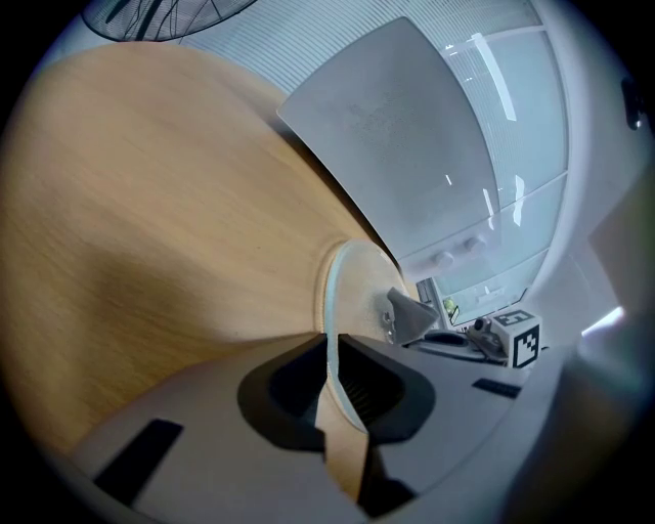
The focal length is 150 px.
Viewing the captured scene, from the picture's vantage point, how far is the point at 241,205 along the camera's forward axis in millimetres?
107

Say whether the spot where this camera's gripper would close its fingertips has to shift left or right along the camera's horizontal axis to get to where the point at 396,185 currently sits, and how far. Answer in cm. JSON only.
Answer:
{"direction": "right", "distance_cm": 10.1}

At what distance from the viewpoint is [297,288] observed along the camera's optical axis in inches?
4.72

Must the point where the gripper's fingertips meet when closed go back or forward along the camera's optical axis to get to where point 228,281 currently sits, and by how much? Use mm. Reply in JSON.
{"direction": "back", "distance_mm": 28}

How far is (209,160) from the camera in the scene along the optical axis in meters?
0.10

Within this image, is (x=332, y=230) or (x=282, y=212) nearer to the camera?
(x=282, y=212)

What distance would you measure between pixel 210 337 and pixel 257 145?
7.80 inches

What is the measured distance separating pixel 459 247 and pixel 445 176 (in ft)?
0.52

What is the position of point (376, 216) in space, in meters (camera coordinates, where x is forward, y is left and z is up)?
(0.269, -0.086, 0.083)

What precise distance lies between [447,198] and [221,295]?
0.32 meters

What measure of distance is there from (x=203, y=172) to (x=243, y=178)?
3.5 centimetres

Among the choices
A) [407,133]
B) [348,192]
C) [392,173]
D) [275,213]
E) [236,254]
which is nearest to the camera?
[236,254]

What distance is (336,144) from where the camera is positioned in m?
0.20

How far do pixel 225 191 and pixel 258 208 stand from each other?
2.9cm

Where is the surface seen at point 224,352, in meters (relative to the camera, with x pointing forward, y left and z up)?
(0.064, 0.054, -0.047)

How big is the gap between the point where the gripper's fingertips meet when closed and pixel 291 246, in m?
0.08

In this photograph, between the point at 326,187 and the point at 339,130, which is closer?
the point at 339,130

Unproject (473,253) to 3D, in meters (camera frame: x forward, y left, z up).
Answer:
(0.269, -0.319, 0.018)

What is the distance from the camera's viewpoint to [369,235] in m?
0.31

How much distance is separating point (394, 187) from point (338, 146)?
0.11 m

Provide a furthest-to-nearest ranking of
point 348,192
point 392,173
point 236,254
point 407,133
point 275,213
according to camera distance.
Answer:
point 348,192, point 392,173, point 407,133, point 275,213, point 236,254

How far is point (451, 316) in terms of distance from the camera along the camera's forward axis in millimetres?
1053

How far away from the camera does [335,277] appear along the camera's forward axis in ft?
0.49

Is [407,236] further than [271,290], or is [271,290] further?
[407,236]

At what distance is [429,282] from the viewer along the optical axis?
50.92 inches

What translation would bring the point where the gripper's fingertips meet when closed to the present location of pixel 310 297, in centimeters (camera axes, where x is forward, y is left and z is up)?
(1.7, 2.4, 2.3)

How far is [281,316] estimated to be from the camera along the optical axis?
0.10 metres
